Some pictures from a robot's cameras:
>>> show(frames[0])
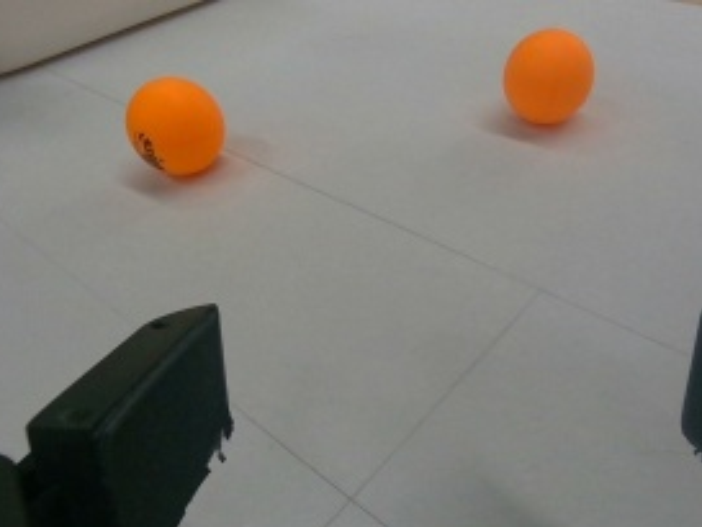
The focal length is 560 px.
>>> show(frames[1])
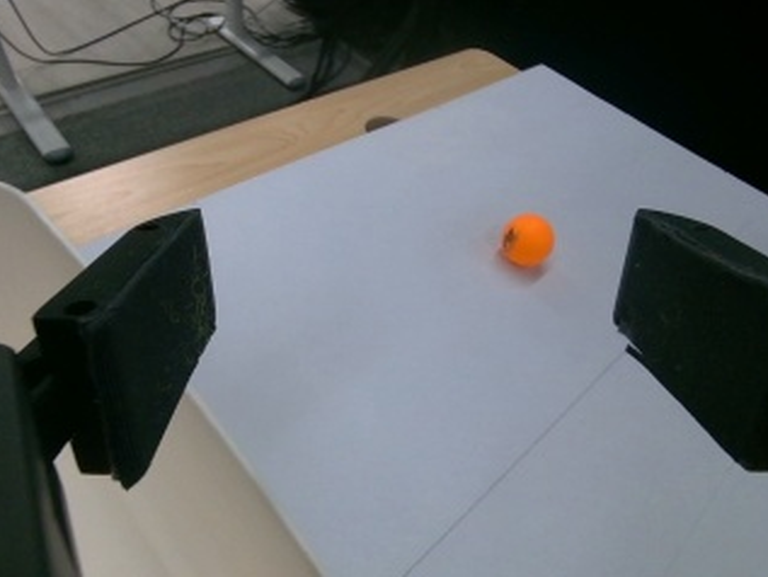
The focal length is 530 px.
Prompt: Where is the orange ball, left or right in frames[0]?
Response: left

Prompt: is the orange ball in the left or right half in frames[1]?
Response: right

